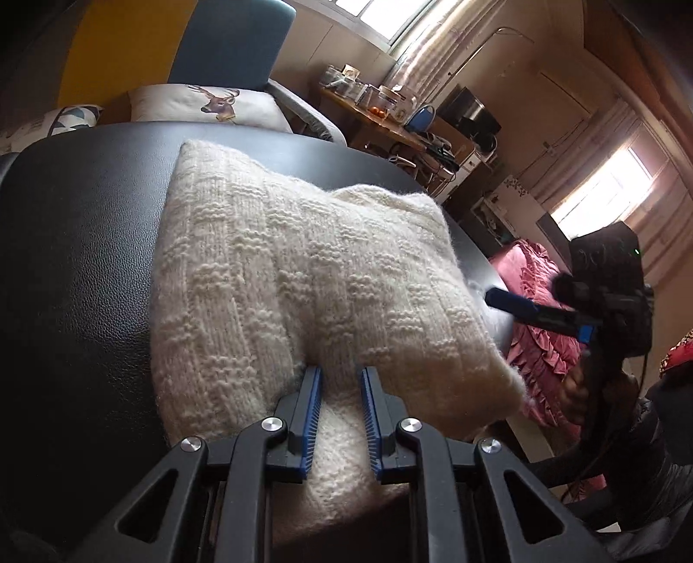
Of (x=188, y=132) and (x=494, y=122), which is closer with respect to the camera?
(x=188, y=132)

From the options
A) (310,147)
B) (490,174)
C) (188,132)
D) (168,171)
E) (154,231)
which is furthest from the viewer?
(490,174)

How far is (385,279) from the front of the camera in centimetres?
13.1

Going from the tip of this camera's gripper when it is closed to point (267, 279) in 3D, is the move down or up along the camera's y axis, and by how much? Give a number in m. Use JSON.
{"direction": "up", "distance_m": 0.044}

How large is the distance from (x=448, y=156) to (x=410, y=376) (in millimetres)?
1923

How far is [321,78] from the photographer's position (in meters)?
0.980

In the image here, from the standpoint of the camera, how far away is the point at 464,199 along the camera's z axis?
7.738ft

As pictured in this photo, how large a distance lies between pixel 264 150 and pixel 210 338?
0.356m

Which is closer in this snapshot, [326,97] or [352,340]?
[352,340]

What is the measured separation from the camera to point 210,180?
111 mm

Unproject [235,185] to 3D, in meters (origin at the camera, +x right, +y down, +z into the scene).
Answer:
(-0.053, -0.058, 0.116)

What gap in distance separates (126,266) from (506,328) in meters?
0.545

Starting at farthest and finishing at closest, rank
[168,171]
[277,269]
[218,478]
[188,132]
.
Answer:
[188,132] > [168,171] > [277,269] > [218,478]

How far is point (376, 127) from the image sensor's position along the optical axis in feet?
3.063

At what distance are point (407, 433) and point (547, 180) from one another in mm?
2979

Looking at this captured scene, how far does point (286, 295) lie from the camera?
0.368ft

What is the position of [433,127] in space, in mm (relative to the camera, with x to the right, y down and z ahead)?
(746, -1419, 1735)

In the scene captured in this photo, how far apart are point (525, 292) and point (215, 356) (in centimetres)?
111.7

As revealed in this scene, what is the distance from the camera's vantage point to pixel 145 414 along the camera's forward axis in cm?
11.0

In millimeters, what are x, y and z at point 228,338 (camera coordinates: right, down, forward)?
(-43, 14, 93)

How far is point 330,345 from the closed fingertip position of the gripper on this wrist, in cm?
2.0

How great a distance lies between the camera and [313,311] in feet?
0.385

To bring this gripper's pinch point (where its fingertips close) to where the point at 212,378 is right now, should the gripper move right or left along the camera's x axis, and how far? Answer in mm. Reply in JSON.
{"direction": "left", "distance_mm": 47}

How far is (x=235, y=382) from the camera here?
0.089m

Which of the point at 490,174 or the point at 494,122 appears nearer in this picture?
the point at 494,122

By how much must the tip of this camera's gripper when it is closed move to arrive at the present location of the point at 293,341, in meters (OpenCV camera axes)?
(-0.020, -0.018, -0.019)

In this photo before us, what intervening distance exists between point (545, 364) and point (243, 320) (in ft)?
3.459
